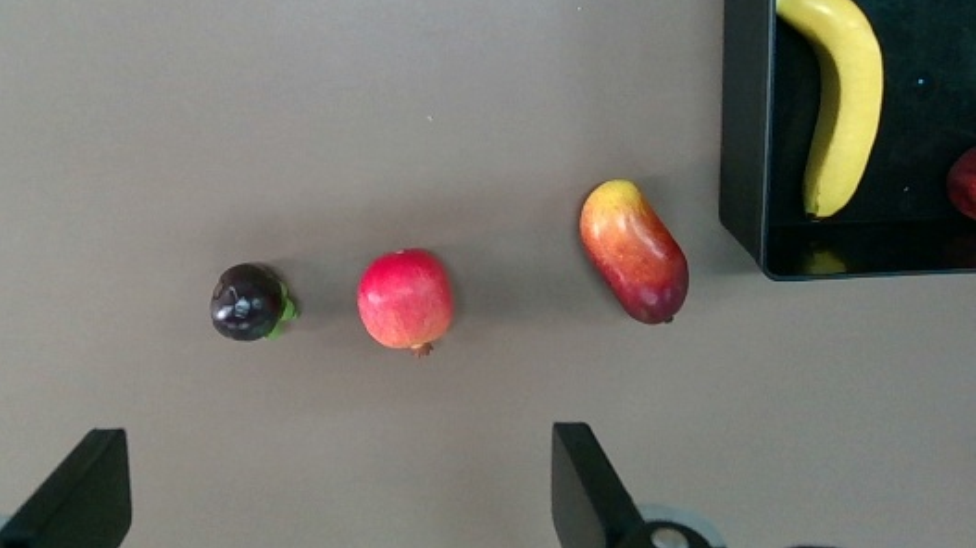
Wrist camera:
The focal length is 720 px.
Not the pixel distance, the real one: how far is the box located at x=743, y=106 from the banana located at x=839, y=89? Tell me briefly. 7.9 centimeters
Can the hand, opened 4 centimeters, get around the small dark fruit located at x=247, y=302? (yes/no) No.
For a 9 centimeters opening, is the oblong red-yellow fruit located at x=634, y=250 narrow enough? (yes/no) Yes.
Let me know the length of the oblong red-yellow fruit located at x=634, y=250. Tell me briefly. Looks like 11.4 centimeters.
